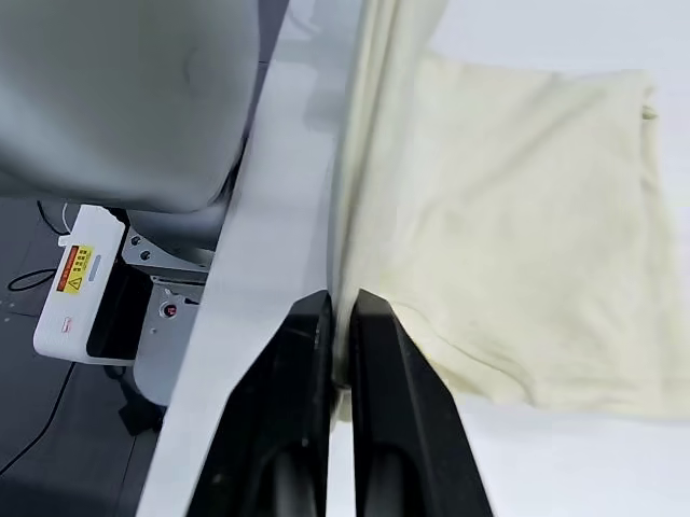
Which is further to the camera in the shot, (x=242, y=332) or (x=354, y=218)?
(x=242, y=332)

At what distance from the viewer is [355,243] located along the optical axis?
3.42 inches

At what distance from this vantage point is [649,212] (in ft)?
0.682

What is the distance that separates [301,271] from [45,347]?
706 millimetres

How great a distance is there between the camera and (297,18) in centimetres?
25.2

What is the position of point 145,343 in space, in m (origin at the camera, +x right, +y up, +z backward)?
(-0.438, -0.146, -0.722)

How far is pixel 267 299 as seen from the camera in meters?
0.190

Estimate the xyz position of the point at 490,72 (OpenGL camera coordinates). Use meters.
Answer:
(0.104, 0.145, -0.232)

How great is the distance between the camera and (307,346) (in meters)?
0.069

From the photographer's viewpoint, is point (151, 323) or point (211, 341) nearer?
point (211, 341)

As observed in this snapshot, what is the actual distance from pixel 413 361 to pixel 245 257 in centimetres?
15.1

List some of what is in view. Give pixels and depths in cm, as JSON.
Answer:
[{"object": "T-shirt", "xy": [516, 238], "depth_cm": 19.9}]

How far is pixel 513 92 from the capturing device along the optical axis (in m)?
0.229

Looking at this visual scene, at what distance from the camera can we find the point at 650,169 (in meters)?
0.217

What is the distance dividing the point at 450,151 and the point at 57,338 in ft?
2.516

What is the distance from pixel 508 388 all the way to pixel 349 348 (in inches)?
5.35

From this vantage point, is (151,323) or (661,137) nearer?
(661,137)

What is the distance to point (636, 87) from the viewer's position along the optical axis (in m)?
0.240
